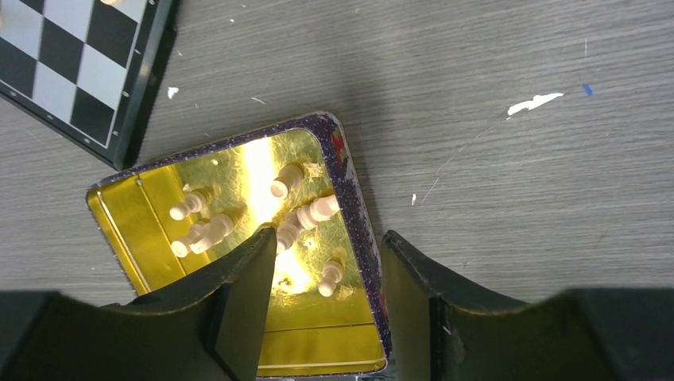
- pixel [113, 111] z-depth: 238 millimeters
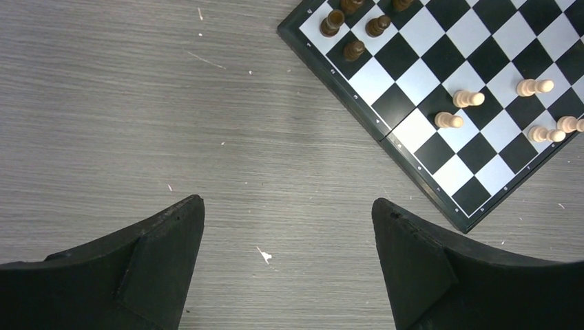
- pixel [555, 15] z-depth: 275 millimeters
